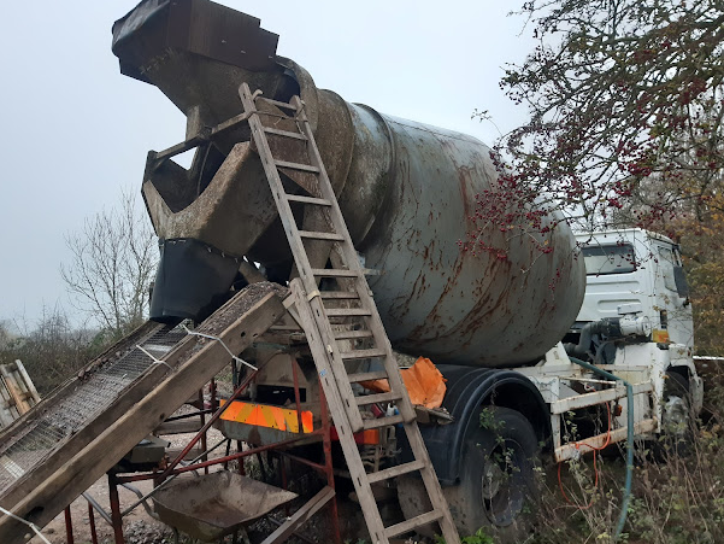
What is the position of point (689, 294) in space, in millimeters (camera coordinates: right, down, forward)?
(3842, 268, 7112)

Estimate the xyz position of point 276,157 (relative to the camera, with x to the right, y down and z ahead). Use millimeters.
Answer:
(-520, -696, 3688)

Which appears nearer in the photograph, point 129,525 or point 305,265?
point 305,265

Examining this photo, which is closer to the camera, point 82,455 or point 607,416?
point 82,455

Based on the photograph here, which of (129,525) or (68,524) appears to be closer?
(68,524)

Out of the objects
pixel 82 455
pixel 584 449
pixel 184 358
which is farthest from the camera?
pixel 584 449

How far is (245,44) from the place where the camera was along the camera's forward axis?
3787 millimetres

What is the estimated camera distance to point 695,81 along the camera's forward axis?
3.50 m

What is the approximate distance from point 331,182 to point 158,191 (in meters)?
1.26

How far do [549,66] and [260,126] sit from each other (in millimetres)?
2039

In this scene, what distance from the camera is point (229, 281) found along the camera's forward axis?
12.7 feet

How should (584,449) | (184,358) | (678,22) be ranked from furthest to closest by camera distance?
(584,449) → (678,22) → (184,358)

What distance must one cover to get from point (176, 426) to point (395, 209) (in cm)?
253

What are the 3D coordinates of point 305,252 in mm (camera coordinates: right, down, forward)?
(-336, -114, 3600)

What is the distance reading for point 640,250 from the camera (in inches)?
257

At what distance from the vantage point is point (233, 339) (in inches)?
121

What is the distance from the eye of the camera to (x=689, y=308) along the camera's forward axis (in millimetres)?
7128

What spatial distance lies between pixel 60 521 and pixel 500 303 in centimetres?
418

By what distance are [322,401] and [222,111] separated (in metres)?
1.99

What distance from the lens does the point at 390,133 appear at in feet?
13.6

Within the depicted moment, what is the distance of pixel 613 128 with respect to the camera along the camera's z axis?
383 centimetres

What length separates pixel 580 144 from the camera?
12.7 ft

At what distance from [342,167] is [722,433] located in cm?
426
